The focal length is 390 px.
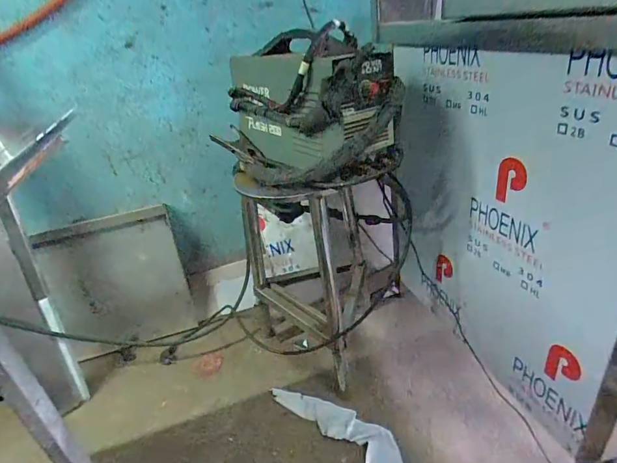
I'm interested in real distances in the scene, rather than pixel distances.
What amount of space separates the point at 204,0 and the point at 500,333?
1174mm

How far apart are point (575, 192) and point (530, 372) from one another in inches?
15.99

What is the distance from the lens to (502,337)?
862 mm

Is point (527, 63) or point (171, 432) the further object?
point (171, 432)

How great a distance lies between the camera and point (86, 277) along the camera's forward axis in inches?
50.46

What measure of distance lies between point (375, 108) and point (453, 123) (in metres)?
0.173

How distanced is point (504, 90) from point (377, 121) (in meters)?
0.234

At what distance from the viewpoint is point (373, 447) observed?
0.895 m

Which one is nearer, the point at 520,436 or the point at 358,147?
the point at 358,147

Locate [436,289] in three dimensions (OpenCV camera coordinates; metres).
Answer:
(0.353, 0.159, 1.076)

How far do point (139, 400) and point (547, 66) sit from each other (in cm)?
126.5

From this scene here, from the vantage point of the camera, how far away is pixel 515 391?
85.3 cm

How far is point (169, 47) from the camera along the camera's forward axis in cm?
114.7

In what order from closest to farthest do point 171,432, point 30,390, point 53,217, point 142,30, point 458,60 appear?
point 30,390 → point 458,60 → point 171,432 → point 142,30 → point 53,217

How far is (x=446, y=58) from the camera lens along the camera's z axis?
0.764 meters

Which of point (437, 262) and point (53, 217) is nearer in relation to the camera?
point (437, 262)

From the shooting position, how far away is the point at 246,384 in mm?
1143

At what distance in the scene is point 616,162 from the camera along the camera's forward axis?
52.9cm

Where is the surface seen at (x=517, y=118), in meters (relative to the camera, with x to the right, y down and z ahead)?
(0.405, -0.220, 0.754)

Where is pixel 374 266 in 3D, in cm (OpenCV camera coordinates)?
(22.5, 11.8, 132.5)

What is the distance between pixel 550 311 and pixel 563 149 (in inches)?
11.90

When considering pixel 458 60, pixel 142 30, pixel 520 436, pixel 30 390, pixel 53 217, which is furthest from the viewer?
pixel 53 217

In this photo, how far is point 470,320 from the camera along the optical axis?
94.6 cm
